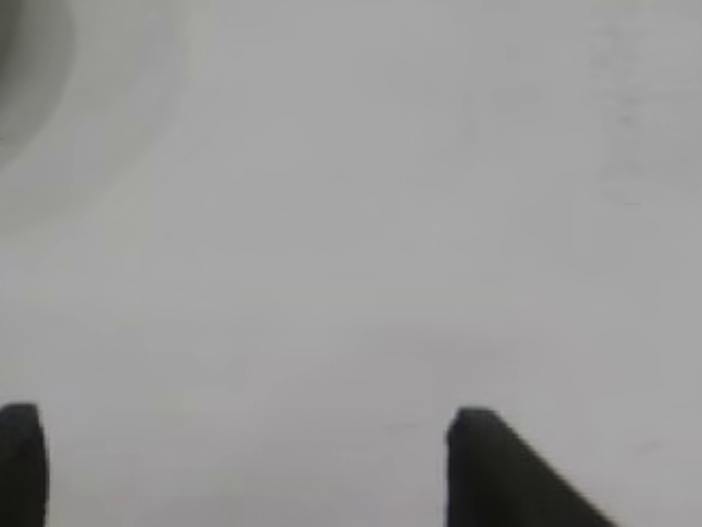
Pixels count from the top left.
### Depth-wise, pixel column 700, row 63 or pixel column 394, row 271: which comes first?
pixel column 394, row 271

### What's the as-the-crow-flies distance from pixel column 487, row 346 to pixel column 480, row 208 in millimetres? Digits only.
61

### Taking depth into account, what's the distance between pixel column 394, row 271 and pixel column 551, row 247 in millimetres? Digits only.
57

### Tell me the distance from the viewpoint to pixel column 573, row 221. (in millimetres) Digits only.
408

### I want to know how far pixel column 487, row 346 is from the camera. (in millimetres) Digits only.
375

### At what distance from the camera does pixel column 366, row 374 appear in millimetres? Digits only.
368

